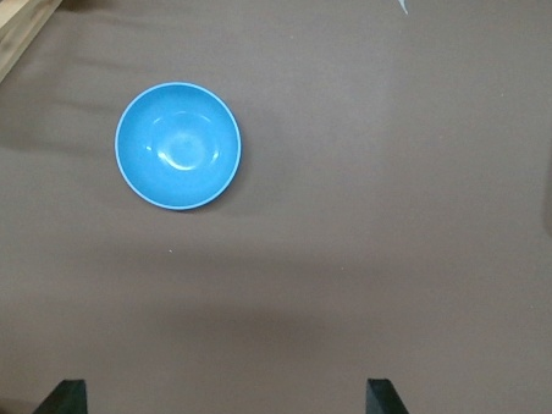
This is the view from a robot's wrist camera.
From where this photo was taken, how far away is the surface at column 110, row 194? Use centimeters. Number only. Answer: 55.6
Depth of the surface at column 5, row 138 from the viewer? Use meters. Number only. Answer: 0.547
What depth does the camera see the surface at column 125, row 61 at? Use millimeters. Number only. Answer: 542
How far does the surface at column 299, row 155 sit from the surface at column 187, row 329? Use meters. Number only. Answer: 0.250
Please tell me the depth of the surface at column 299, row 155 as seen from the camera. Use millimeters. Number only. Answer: 557
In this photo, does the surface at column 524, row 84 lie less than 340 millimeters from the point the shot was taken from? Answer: Nope.
